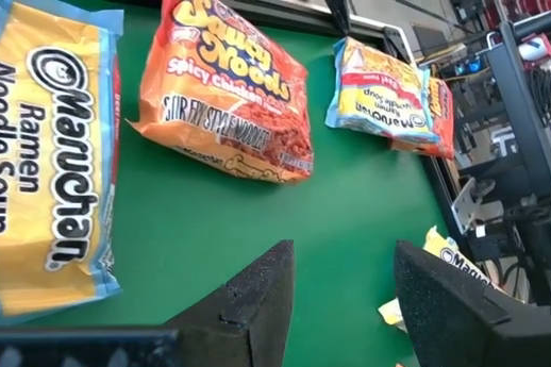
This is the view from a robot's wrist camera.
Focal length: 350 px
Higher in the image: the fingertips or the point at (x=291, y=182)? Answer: The point at (x=291, y=182)
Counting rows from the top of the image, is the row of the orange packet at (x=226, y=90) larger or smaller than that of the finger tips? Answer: Smaller
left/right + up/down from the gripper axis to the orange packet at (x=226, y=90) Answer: Left 63 millimeters, up 44 millimeters
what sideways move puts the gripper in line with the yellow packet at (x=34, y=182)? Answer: Left 118 millimeters
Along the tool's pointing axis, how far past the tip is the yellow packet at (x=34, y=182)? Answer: 29 millimeters
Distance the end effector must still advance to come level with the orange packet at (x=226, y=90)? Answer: 117 millimeters
